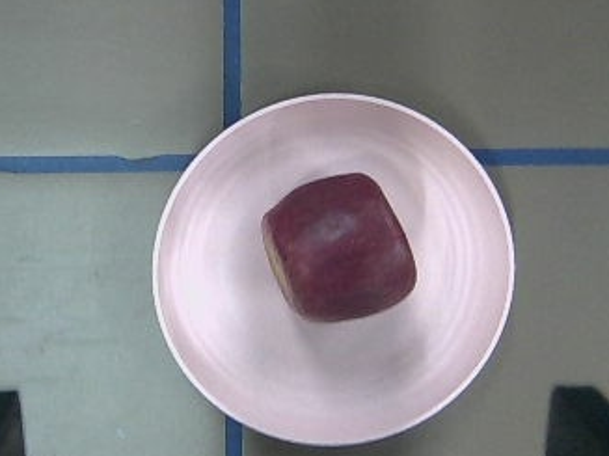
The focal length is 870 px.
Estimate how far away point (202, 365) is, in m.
0.487
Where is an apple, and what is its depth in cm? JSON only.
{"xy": [339, 252], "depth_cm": 41.7}
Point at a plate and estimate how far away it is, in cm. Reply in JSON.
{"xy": [351, 382], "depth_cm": 50.2}
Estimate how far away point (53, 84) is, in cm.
48.3
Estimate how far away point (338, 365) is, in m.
0.501
